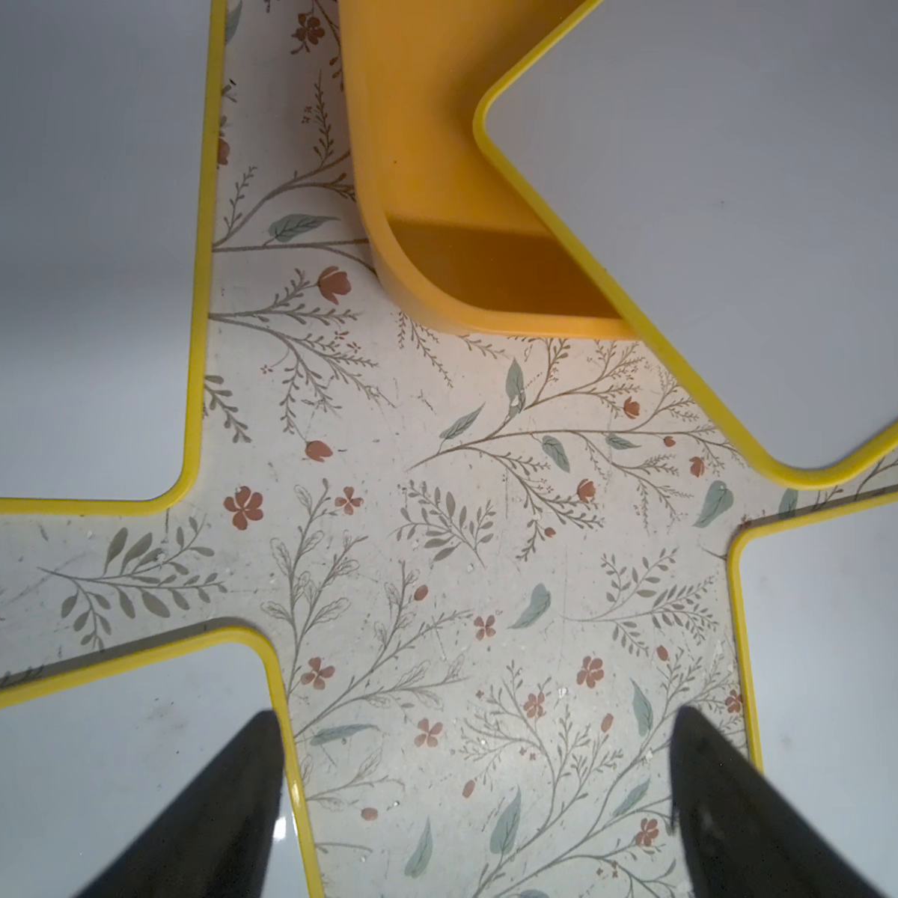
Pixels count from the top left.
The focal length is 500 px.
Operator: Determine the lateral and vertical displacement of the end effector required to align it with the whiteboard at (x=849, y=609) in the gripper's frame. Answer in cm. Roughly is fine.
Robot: 26 centimeters right, then 16 centimeters down
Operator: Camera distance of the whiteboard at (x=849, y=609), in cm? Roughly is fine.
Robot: 34 centimeters
